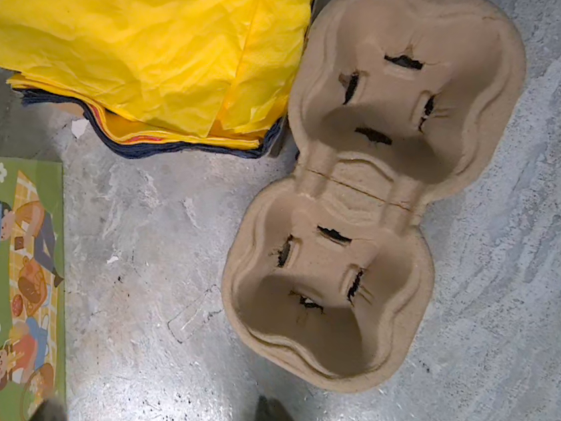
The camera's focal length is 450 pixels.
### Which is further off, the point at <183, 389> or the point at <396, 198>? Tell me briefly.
The point at <183, 389> is further away.

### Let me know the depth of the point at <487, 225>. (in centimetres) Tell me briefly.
Close to 34.7cm.

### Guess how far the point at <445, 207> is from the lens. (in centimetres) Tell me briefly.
Approximately 34.8cm.

